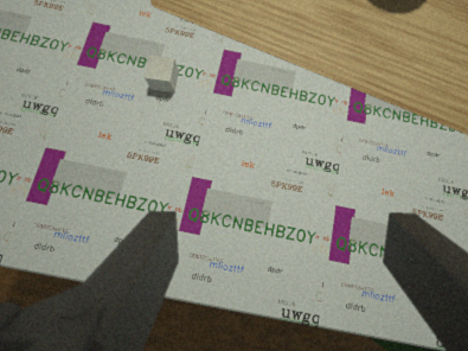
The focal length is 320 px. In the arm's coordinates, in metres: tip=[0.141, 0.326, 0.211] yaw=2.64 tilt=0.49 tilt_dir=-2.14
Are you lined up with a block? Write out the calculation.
Block: at (161, 74)
Spot straight below the gripper: (251, 238)
Gap right in the image ≈ -0.100 m
Gap up in the image ≈ 0.171 m
Image right, in the arm's axes = (cos(yaw), sin(yaw)) = (cos(2.64), sin(2.64)) = (-0.877, 0.481)
Image up, in the arm's axes = (-sin(yaw), cos(yaw)) = (-0.481, -0.877)
Move = gap right × image right + gap up × image up = -0.100 × (-0.877, 0.481) + 0.171 × (-0.481, -0.877) = (0.005, -0.198) m
Target = tip + move = (0.141, 0.326) + (0.005, -0.198) = (0.146, 0.128) m
Distance to move = √(0.005² + (-0.198)²) = 0.198 m
Lined up (within 0.02 m)? 0.198 ≥ 0.02, so no
